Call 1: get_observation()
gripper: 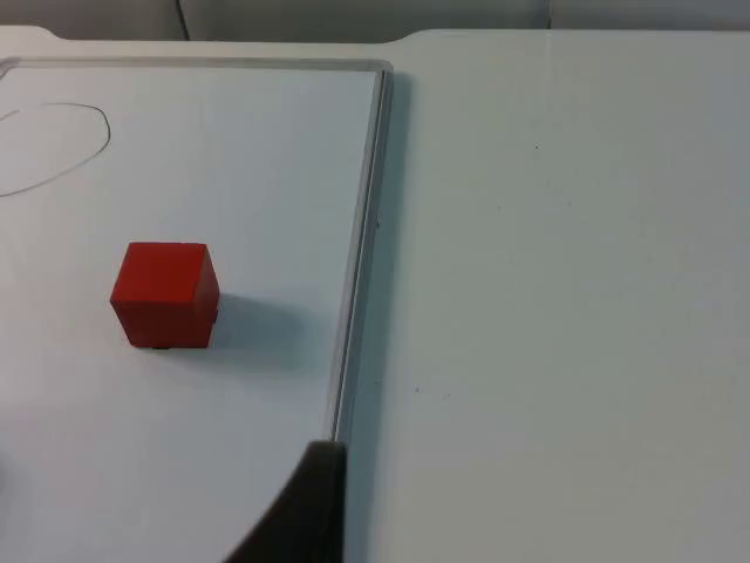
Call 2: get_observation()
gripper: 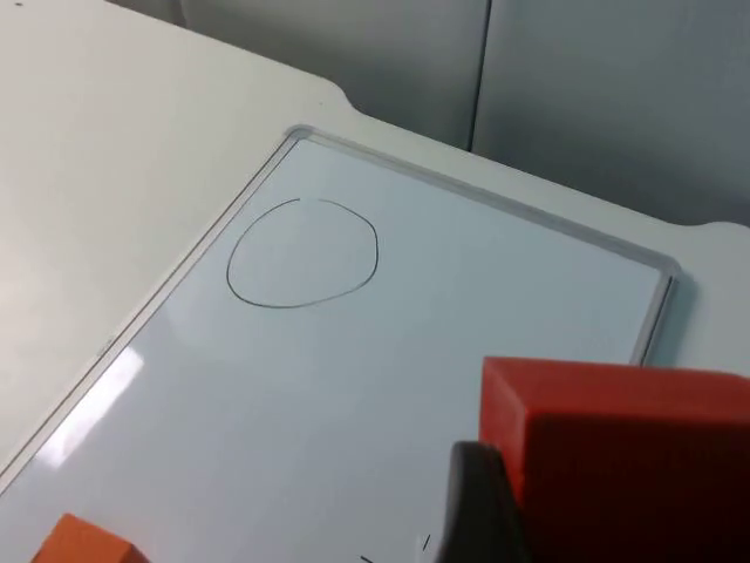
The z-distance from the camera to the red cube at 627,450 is 95 mm.
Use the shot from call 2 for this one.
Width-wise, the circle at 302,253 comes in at 130 mm.
